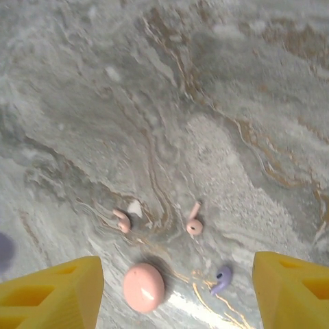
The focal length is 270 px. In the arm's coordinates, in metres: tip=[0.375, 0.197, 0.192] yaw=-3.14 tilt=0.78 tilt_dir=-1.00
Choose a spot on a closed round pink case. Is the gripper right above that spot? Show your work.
Closed round pink case: at (143, 287)
Spot straight below the gripper: (266, 232)
Gap right in the image ≈ -0.122 m
Gap up in the image ≈ -0.058 m
Image right, in the arm's axes = (cos(yaw), sin(yaw)) = (cos(-3.14), sin(-3.14)) = (-1.000, -0.002)
Image up, in the arm's axes = (-sin(yaw), cos(yaw)) = (0.002, -1.000)
Move = gap right * image right + gap up * image up = -0.122 * (-1.000, -0.002) + (-0.058) * (0.002, -1.000) = (0.122, 0.058) m
Target = tip + move = (0.375, 0.197) + (0.122, 0.058) = (0.497, 0.255) m
Distance to move = sqrt(0.122^2 + 0.058^2) = 0.135 m
Lined up (within 0.02 m)? 0.135 >= 0.02, so no
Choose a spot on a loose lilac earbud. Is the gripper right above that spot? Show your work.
Loose lilac earbud: at (222, 277)
Spot straight below the gripper: (266, 232)
Gap right in the image ≈ -0.040 m
Gap up in the image ≈ -0.041 m
Image right, in the arm's axes = (cos(yaw), sin(yaw)) = (cos(-3.14), sin(-3.14)) = (-1.000, -0.002)
Image up, in the arm's axes = (-sin(yaw), cos(yaw)) = (0.002, -1.000)
Move = gap right * image right + gap up * image up = -0.040 * (-1.000, -0.002) + (-0.041) * (0.002, -1.000) = (0.040, 0.041) m
Target = tip + move = (0.375, 0.197) + (0.040, 0.041) = (0.415, 0.238) m
Distance to move = sqrt(0.040^2 + 0.041^2) = 0.057 m
Lined up (within 0.02 m)? 0.057 >= 0.02, so no
